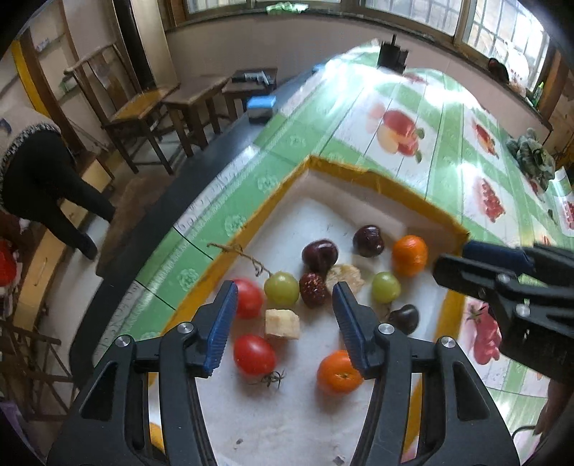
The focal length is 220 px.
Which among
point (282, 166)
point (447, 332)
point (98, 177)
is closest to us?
point (447, 332)

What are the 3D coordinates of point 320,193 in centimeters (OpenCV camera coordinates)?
(3.8, -4.3, 22.7)

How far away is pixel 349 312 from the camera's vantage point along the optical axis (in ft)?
0.306

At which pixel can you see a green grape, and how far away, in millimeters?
[282, 289], 162 millimeters

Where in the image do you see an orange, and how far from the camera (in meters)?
(410, 255), 0.167 meters

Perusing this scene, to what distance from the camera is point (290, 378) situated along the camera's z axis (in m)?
0.150

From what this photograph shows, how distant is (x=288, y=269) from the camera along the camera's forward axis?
19.2cm

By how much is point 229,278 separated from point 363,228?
12.6 cm

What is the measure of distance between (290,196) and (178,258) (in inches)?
4.94

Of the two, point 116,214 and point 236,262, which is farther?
point 116,214

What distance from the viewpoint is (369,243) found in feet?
0.599

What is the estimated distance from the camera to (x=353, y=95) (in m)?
0.271

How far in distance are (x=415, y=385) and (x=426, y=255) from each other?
0.118m

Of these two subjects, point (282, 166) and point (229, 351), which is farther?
point (282, 166)

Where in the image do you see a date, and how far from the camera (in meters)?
(314, 290), 0.165 meters

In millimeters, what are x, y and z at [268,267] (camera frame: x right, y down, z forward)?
(-14, 29, 192)

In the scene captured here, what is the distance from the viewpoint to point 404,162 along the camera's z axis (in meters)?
0.250

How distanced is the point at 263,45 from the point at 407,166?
1.360 meters

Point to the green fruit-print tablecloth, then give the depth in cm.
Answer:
(441, 136), 27.0 cm

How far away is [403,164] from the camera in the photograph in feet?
0.818

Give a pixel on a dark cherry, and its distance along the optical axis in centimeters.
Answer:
[404, 317], 15.1 centimeters

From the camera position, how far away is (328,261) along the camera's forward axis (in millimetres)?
173

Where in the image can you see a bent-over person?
(43, 172)
